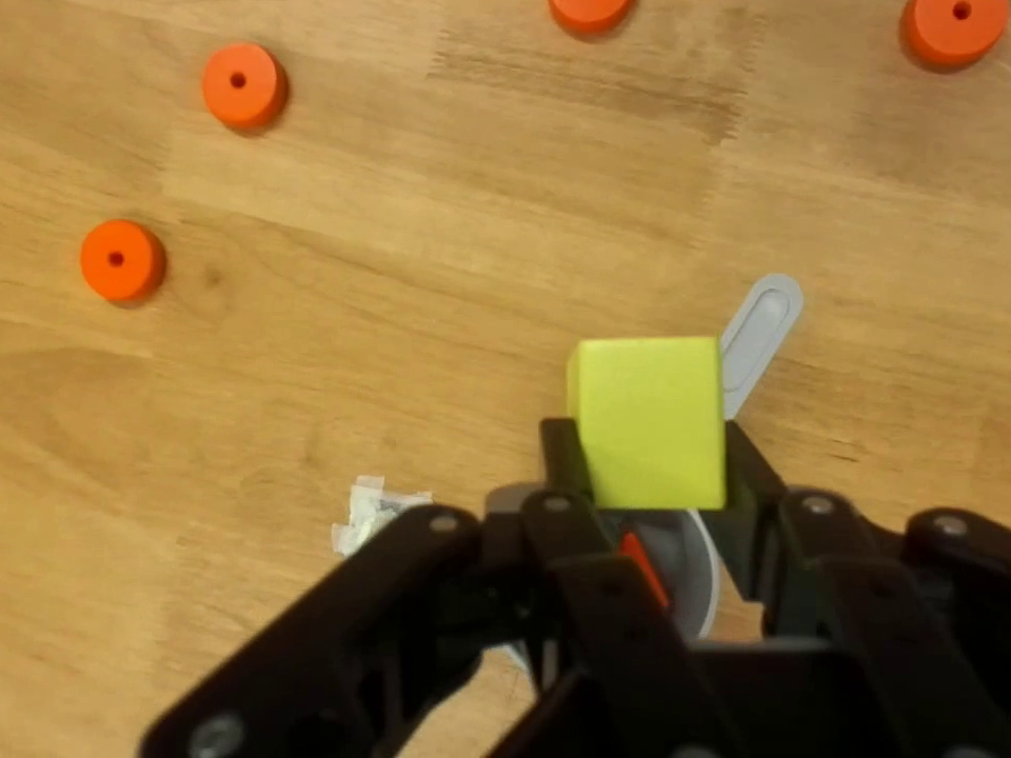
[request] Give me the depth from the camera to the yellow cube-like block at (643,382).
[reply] 0.154 metres
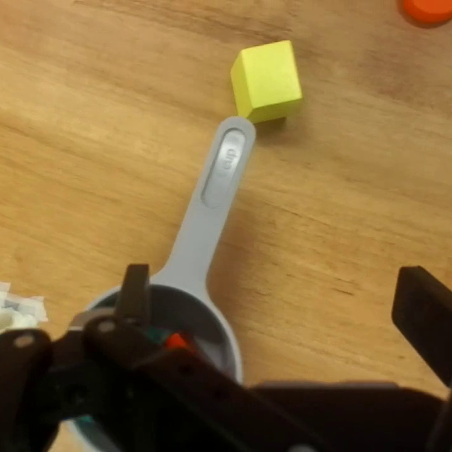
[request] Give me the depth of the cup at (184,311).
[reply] 0.234 metres
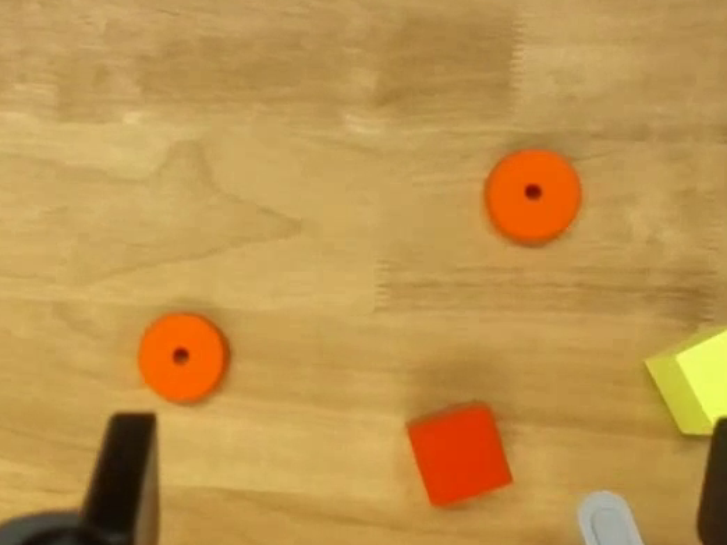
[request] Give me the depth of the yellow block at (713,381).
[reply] 0.387 metres
